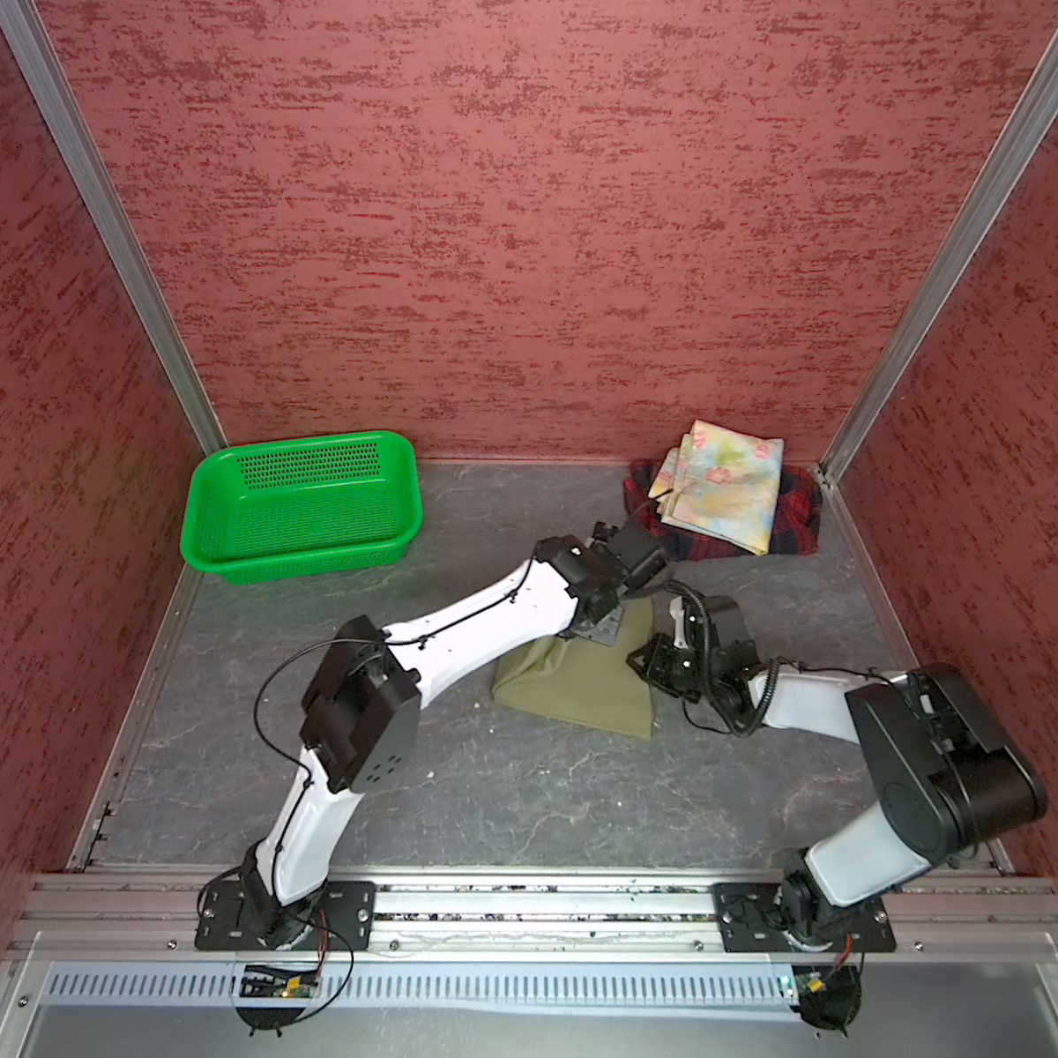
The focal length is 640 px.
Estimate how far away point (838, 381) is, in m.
1.138
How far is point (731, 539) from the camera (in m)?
1.042
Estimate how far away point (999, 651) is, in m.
0.863
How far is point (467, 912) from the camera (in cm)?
76.6
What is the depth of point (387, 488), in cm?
118.2
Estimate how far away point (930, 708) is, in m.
0.533
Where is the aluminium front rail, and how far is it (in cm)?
(994, 914), 76.9 cm
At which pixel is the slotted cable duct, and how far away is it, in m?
(769, 986), 0.718 m
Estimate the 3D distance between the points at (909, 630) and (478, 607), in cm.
86.9
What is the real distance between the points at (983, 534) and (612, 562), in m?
0.600
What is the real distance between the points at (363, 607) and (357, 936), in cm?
45.8
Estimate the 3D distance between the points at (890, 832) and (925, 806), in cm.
5.0
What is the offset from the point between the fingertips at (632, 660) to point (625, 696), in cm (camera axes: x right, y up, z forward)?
-2.4, -3.5, -6.9
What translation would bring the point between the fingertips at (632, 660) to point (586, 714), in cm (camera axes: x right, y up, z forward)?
-7.9, -6.1, -6.9
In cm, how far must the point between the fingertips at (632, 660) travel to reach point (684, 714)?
13.9
